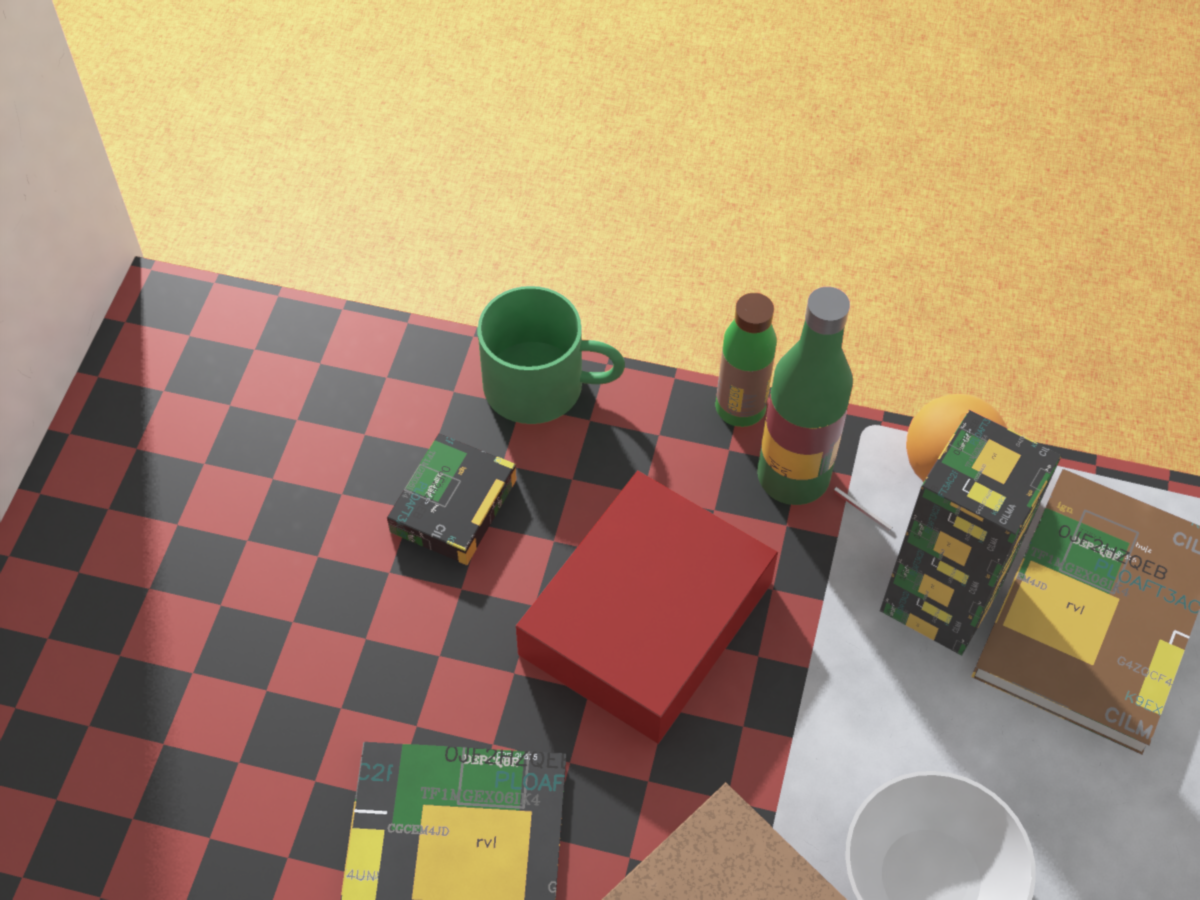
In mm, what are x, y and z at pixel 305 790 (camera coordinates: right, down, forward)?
(-216, 250, 1220)

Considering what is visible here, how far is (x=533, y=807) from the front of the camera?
3.950 ft

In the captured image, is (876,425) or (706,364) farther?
(706,364)

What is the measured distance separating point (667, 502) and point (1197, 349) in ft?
4.15

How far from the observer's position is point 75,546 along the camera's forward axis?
4.354 feet

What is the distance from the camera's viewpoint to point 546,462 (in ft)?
4.50

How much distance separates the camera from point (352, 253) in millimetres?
2361

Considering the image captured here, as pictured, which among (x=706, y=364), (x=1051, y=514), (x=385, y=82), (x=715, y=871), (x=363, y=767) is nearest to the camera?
(x=715, y=871)

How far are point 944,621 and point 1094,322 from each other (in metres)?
1.17

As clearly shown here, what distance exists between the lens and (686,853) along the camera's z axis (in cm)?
111.7

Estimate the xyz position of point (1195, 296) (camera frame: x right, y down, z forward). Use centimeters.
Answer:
(83.4, -21.5, 233.2)

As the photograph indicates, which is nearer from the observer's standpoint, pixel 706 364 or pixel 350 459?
pixel 350 459

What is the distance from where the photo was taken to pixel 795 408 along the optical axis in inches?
48.79

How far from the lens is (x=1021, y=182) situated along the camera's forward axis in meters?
2.44

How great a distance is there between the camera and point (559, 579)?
125.7cm

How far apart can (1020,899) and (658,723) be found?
0.913 feet

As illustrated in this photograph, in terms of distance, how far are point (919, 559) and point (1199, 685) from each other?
0.25 metres
